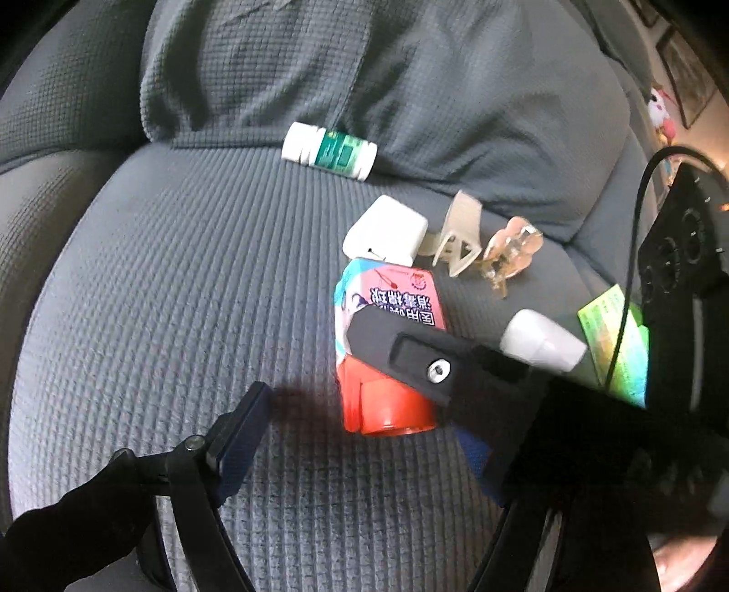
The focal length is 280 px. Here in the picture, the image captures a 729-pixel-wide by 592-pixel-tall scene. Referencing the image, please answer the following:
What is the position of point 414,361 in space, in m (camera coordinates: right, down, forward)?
(0.015, 0.014, 0.076)

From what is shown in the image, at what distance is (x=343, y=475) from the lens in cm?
11.0

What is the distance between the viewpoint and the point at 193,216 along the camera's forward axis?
15.5 cm

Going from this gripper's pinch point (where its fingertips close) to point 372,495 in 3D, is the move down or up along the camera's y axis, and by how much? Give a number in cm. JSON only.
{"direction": "down", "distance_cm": 4.9}

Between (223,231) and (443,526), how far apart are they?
212 millimetres

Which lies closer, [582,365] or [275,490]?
[275,490]

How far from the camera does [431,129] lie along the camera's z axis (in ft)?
0.72

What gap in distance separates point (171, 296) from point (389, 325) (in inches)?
4.57

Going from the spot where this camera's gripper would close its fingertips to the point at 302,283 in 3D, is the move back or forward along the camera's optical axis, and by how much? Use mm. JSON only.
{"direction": "forward", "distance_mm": 26}

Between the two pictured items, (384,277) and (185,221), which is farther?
(185,221)

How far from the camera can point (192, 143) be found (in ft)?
0.62

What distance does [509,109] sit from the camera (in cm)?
19.5

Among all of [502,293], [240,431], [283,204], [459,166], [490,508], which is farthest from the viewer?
[459,166]

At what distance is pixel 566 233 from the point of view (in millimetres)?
371

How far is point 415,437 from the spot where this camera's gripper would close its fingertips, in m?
0.04

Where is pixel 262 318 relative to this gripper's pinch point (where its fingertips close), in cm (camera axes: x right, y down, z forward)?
(-5.0, -3.1, 0.6)

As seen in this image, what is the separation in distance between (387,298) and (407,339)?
4.7 cm

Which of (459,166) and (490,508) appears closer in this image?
(490,508)

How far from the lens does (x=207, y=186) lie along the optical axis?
0.17 metres

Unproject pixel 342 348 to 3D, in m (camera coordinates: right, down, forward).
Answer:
(-0.009, 0.017, 0.126)

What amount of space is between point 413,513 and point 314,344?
10.0 centimetres

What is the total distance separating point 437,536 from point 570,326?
0.27 m

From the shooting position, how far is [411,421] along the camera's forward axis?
103mm

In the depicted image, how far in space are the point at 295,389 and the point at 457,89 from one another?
27.2cm

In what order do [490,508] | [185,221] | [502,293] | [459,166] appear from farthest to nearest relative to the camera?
[459,166]
[502,293]
[185,221]
[490,508]

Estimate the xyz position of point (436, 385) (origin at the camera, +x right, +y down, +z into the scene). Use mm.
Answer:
(20, 20, 70)

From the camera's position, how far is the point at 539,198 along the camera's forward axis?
0.29 metres
